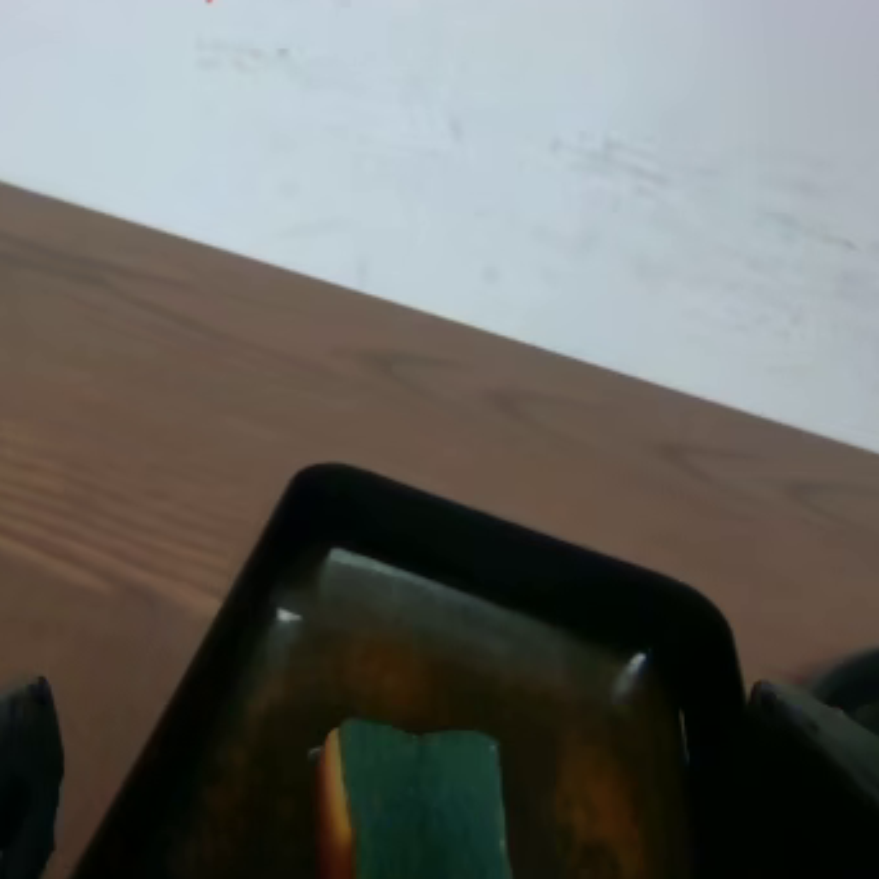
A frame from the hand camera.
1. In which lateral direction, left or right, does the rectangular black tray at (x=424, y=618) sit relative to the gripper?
Right!
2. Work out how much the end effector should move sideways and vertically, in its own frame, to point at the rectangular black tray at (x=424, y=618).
The gripper should go 0.4 in to the right and 6.0 in down.
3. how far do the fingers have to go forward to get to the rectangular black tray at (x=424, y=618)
That'd be 8.1 in.
